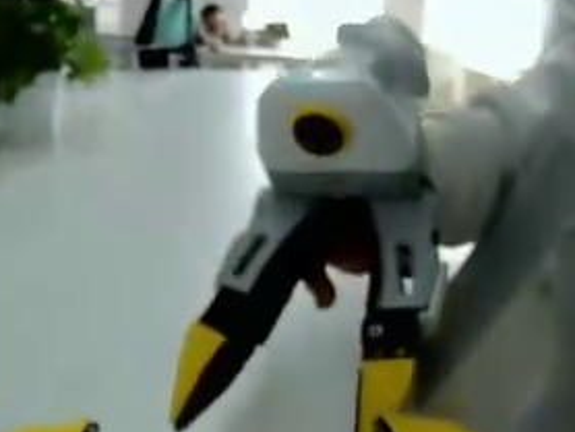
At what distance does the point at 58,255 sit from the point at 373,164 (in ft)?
0.984

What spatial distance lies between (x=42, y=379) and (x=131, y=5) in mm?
5127

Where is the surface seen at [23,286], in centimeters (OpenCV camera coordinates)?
(-21.2, 5.8, 30.6)

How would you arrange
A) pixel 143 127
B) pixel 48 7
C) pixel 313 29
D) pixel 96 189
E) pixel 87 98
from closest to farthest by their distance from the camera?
pixel 96 189, pixel 48 7, pixel 143 127, pixel 87 98, pixel 313 29

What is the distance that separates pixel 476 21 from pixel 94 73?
191.28 inches

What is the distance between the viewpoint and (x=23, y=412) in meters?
0.197

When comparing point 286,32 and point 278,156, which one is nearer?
point 278,156

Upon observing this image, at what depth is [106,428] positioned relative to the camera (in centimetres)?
20.1

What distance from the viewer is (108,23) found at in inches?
156.78

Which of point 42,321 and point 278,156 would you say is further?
point 42,321

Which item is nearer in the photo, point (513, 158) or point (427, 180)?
point (427, 180)

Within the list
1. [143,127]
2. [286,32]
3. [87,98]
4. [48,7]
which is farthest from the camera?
[286,32]

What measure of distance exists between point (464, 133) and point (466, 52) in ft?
16.490

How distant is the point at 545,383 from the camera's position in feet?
0.644

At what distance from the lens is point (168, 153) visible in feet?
2.152

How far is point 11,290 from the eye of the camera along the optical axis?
11.75 inches

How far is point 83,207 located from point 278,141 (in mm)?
343

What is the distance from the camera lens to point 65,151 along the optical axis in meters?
0.642

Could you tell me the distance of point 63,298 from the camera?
0.300 m

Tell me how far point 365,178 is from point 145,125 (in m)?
0.717

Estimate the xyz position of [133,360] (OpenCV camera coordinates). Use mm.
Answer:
(-95, 92, 253)

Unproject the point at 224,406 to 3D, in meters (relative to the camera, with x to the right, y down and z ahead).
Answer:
(-0.033, 0.107, 0.230)

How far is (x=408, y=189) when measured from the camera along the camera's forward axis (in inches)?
8.01
